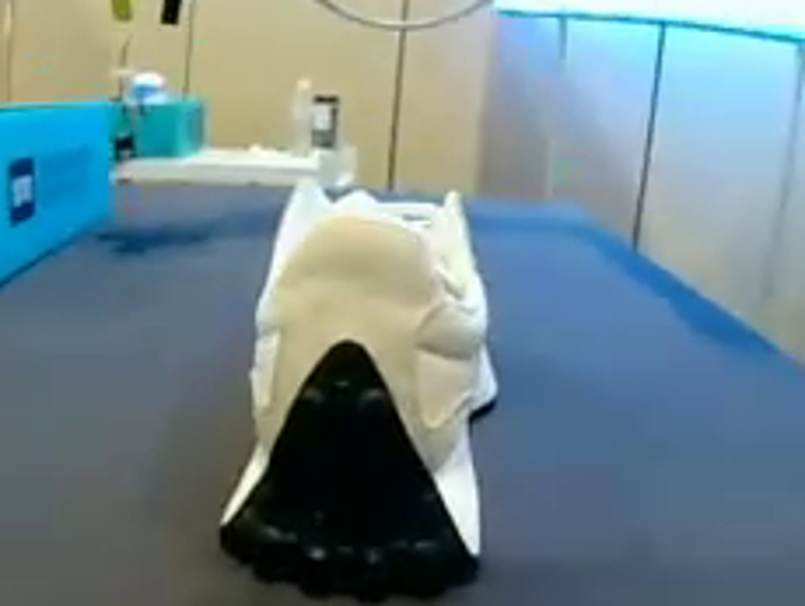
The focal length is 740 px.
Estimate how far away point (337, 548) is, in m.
0.235
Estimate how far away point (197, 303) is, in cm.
53.0
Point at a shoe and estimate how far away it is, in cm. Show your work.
Position in the image: (369, 373)
Endpoints: (344, 591), (386, 205)
Size in the image = sqrt((386 - 344)^2 + (591 - 205)^2) = 388 px
Actual size ≈ 12.5 cm
Distance from the camera = focal length * actual size / size in the image = 740 * 12.5 / 388 = 23.8 cm
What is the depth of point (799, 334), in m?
2.396
